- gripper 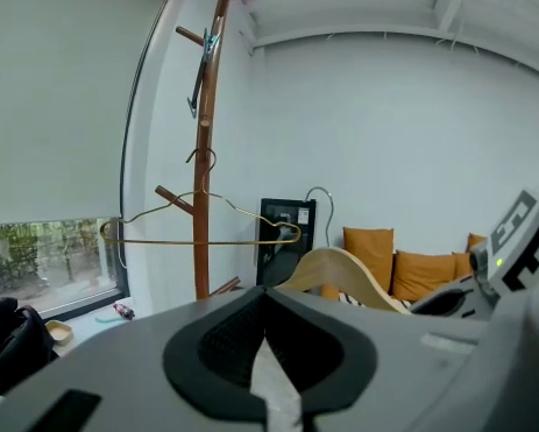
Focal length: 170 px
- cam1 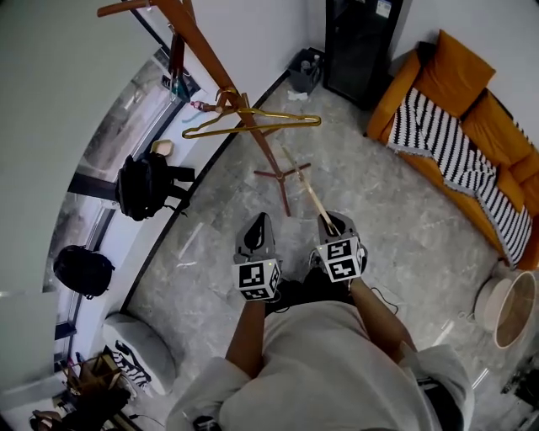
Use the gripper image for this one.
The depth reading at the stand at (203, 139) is 278 mm.
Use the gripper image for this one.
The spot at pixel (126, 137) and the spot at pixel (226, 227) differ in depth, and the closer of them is the spot at pixel (126, 137).
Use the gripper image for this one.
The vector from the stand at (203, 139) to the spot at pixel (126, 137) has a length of 882 mm.
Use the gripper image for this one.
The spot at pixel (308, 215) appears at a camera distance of 1164 mm.
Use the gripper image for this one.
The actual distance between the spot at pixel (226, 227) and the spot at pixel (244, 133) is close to 912 mm.
